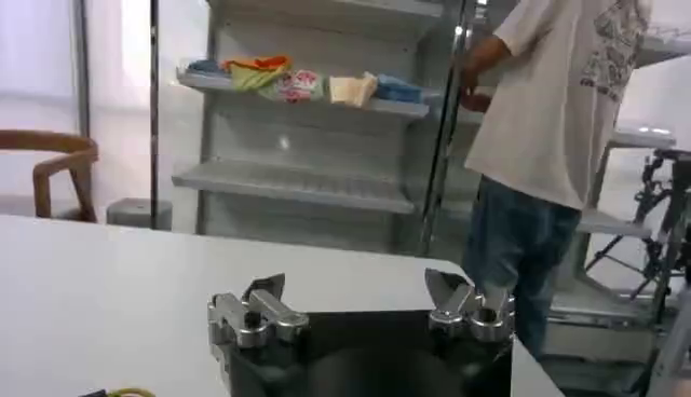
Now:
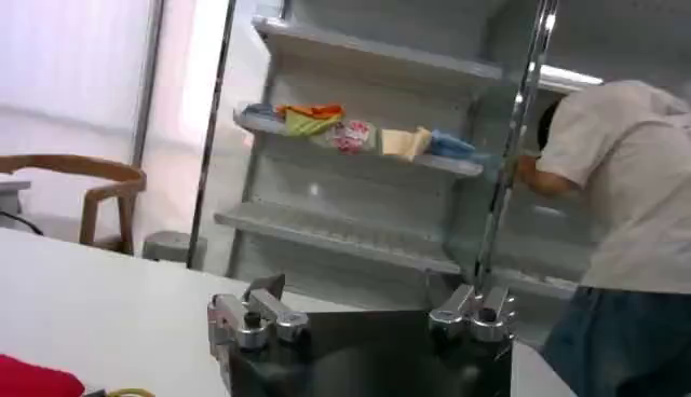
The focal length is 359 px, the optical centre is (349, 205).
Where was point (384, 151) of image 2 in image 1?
[333, 99]
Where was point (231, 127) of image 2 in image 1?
[177, 87]
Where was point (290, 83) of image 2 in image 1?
[235, 35]
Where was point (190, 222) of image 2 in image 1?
[148, 188]
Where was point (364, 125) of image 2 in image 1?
[311, 75]
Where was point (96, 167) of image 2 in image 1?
[41, 141]
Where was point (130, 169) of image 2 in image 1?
[78, 140]
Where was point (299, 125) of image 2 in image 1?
[245, 80]
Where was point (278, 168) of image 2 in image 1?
[232, 125]
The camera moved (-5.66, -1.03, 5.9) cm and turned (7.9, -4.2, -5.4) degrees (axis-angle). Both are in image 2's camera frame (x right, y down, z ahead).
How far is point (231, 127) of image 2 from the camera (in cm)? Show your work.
Same point in image 1: (177, 87)
Lens distortion: small
Without the rotation = (177, 87) rotated by (-7.9, 4.2, 5.4) degrees = (223, 129)
Shift in x = 223 - 231 = -8 px, too small to triangulate
Depth ~ 129.9 cm
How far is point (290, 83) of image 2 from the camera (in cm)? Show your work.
Same point in image 1: (235, 35)
Lens distortion: small
Without the rotation = (235, 35) rotated by (-7.9, 4.2, 5.4) degrees = (282, 87)
Shift in x = 282 - 290 = -8 px, too small to triangulate
Depth ~ 161.3 cm
